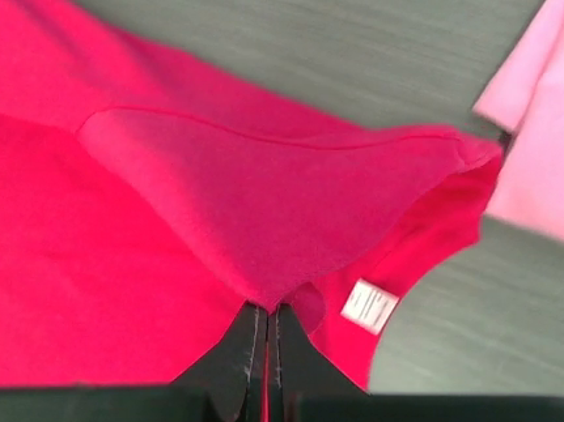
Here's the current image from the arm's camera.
The additional distance from the camera to pixel (398, 65), beyond pixel (310, 354), is 255 mm.
The red t-shirt at (119, 237) sits 380 mm from the camera.
The picture puts pixel (35, 178) at a depth of 398 mm.
From the lens, pixel (46, 119) is about 374 mm away.
Straight-line distance, the red t-shirt at (119, 237) to pixel (28, 204): 83 mm.
